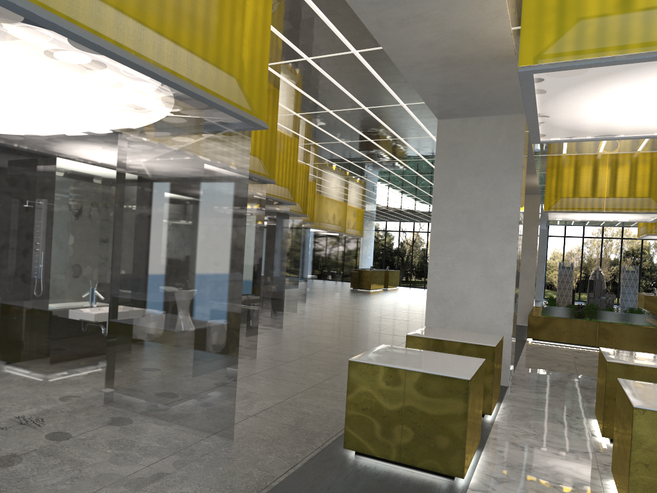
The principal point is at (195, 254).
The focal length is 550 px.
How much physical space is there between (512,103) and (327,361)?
6288mm

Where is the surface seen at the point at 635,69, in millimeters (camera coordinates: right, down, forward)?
(3883, -1637, 4825)

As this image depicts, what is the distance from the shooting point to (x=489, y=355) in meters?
8.25

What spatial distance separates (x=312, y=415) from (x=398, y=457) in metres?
2.02

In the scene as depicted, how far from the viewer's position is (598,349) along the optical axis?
54.9 ft

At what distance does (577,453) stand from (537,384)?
4.52m

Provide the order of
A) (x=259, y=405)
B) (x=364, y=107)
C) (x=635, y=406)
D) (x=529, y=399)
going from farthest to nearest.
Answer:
(x=364, y=107) > (x=529, y=399) > (x=259, y=405) > (x=635, y=406)

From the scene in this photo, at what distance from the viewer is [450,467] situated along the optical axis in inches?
228

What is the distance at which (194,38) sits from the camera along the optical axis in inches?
212

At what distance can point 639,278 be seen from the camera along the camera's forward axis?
132 ft

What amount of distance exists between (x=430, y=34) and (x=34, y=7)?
5666 mm

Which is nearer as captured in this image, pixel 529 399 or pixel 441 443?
pixel 441 443

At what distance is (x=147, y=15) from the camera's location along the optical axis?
4765mm

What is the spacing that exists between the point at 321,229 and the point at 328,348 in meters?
18.9

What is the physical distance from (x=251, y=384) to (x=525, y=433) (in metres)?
4.16

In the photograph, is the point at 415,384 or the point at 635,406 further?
the point at 415,384

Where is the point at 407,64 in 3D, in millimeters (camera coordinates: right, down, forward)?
(3282, -2931, 8437)

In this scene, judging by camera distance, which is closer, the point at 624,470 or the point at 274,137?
the point at 624,470

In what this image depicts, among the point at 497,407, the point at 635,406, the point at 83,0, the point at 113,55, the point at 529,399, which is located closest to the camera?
the point at 83,0

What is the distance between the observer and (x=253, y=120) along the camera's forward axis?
253 inches

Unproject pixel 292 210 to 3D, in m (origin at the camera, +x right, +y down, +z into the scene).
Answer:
(3.69, -1.66, 20.72)

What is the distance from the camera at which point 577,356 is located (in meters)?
15.1

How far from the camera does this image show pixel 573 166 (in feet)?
55.0
